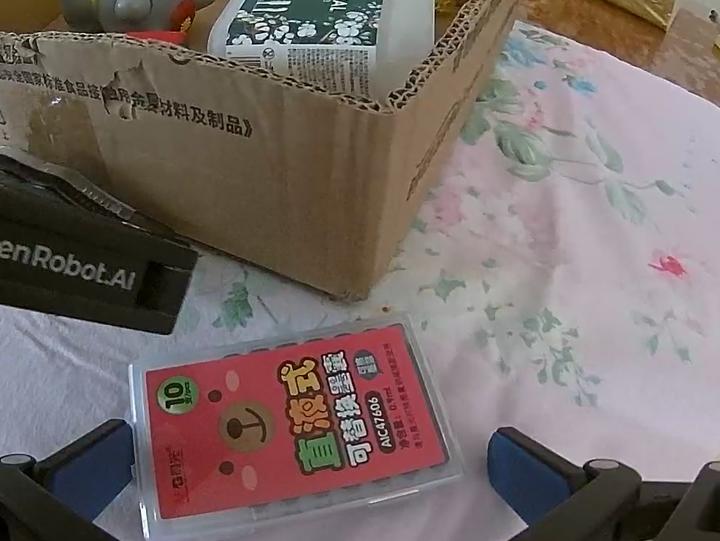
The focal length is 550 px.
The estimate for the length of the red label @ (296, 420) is 8 centimetres.
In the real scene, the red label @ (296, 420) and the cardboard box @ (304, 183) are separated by 6 centimetres, point to point.
